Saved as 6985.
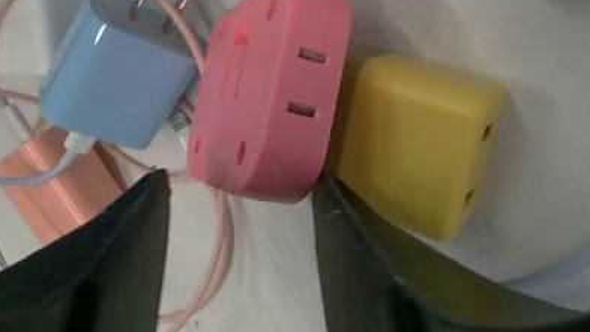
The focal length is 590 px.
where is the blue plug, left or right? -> left
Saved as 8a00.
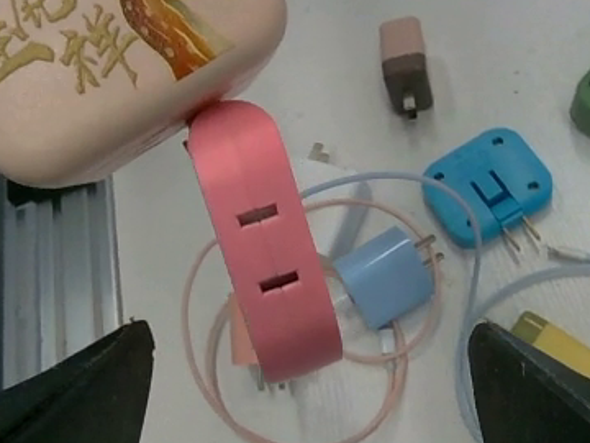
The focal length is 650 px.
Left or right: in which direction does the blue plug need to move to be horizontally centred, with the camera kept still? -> left
